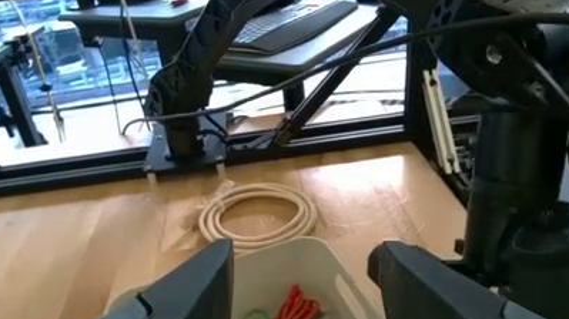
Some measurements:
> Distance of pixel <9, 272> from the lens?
54.6 centimetres.
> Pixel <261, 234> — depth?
57.1 centimetres.
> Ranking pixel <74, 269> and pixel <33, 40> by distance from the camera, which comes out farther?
Pixel <33, 40>.
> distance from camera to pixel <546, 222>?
32.0 centimetres.
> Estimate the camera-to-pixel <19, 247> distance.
59.2 centimetres.
